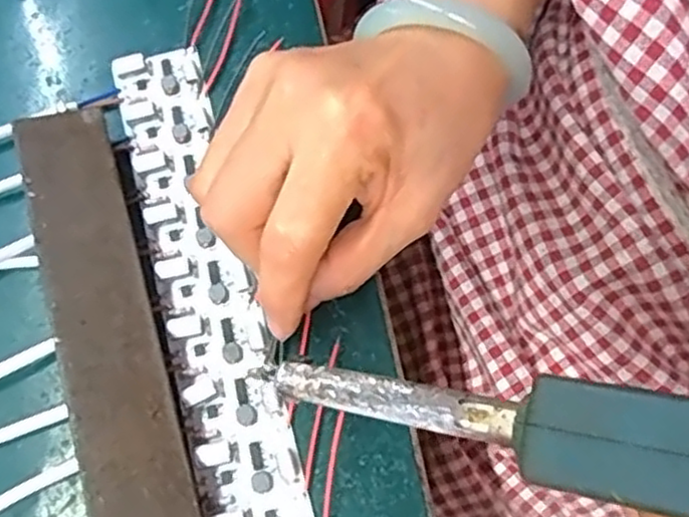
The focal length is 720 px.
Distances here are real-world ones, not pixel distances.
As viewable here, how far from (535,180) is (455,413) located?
17.8 cm

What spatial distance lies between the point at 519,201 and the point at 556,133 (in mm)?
36

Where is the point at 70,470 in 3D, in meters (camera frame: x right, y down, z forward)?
(-0.099, 0.077, 0.256)

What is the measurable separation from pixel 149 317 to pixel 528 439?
0.144 meters

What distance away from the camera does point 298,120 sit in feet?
0.724

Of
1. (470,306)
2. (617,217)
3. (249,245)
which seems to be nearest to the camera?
(249,245)

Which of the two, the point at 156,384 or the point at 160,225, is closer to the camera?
the point at 156,384

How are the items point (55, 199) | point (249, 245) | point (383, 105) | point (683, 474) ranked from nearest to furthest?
point (683, 474) → point (383, 105) → point (249, 245) → point (55, 199)

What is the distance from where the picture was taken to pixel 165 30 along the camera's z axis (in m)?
0.323

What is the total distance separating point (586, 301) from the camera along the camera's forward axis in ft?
1.036

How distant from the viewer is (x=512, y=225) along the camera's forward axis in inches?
13.35

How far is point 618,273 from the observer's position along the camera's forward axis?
1.009 ft

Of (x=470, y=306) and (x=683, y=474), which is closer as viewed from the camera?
(x=683, y=474)

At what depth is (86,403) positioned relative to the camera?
0.242 meters

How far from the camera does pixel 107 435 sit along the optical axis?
0.240m

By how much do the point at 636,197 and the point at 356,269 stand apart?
0.137 meters

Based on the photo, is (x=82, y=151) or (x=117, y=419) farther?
(x=82, y=151)

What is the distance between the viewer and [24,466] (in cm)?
25.7

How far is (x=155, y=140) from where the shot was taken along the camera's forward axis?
0.302 meters

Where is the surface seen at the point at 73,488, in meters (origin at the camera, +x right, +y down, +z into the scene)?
(-0.097, 0.082, 0.254)

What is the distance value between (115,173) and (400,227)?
4.47 inches

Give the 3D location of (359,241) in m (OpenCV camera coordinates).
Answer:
(0.005, -0.006, 0.252)

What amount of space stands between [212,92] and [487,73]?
121mm
